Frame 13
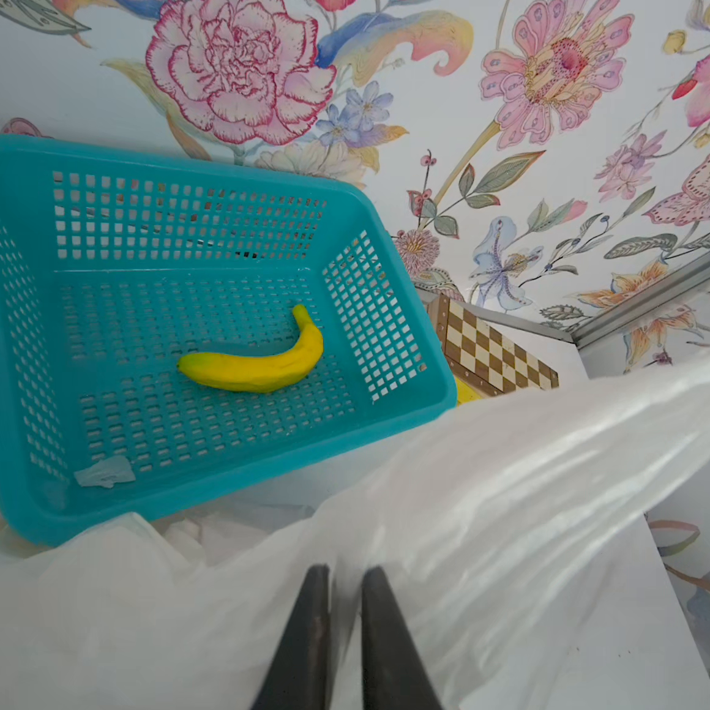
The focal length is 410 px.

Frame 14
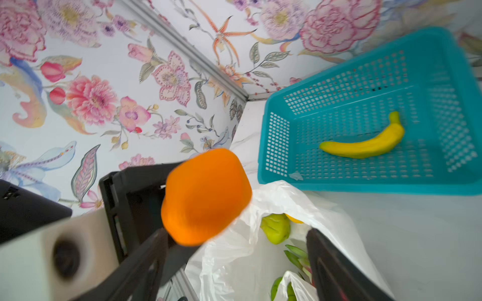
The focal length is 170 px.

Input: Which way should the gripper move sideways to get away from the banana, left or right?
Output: left
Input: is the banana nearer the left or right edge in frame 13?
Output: left
